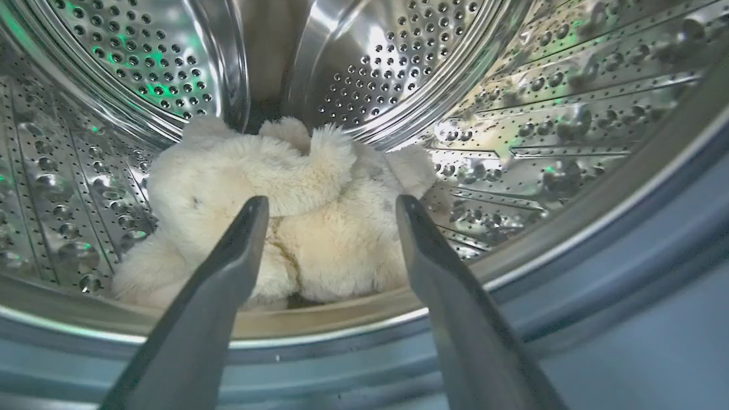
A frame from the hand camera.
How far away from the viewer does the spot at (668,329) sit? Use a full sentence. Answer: The z-distance from the camera to the spot at (668,329) is 0.107 m.
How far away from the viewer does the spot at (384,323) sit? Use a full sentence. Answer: The z-distance from the camera to the spot at (384,323) is 0.157 m.
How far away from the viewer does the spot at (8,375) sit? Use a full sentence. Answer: The z-distance from the camera to the spot at (8,375) is 0.099 m.
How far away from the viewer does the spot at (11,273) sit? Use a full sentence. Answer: The z-distance from the camera to the spot at (11,273) is 0.118 m.
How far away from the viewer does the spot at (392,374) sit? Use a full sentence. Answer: The z-distance from the camera to the spot at (392,374) is 0.142 m.
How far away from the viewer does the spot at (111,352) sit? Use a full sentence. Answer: The z-distance from the camera to the spot at (111,352) is 0.125 m.
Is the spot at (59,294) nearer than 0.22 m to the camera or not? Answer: yep
